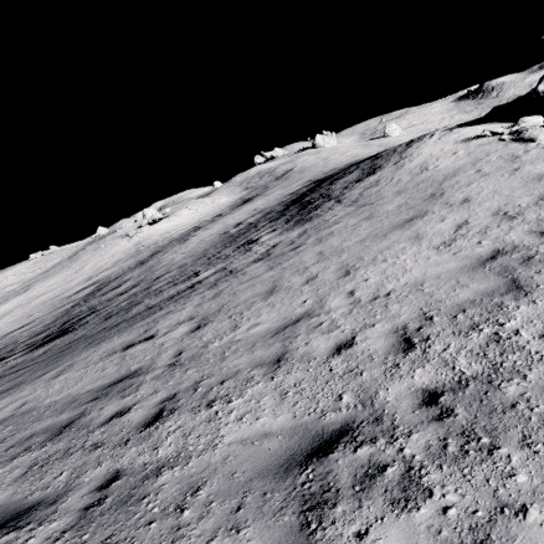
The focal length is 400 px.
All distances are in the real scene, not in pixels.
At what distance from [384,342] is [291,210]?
16742 millimetres

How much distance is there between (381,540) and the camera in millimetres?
3230

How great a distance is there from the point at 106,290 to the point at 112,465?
22.8 meters

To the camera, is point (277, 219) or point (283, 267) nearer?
point (283, 267)

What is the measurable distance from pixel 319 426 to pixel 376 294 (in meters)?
4.11

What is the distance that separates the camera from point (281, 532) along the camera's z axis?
3536 millimetres

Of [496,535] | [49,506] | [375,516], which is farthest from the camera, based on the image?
[49,506]

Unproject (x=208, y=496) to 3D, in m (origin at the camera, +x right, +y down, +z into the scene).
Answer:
(-0.69, 2.35, 4.28)

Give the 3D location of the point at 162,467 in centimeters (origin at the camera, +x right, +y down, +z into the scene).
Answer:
(-141, 247, 509)

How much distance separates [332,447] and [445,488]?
1.24 meters

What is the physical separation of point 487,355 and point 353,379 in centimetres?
174

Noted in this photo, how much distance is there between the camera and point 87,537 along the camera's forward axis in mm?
4157

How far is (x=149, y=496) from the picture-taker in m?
4.57

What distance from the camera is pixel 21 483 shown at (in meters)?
5.74

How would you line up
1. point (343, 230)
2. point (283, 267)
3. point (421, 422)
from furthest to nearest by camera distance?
point (343, 230) → point (283, 267) → point (421, 422)

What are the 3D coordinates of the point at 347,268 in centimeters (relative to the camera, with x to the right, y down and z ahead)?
(192, -10, 1053)

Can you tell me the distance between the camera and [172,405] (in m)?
6.68

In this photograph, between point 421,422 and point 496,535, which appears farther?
point 421,422

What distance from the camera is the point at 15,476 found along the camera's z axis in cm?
600

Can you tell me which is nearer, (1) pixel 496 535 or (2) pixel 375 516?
(1) pixel 496 535

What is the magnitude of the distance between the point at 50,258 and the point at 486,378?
2234 inches

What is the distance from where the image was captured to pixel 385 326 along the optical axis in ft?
23.2

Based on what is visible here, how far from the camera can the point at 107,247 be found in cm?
4231
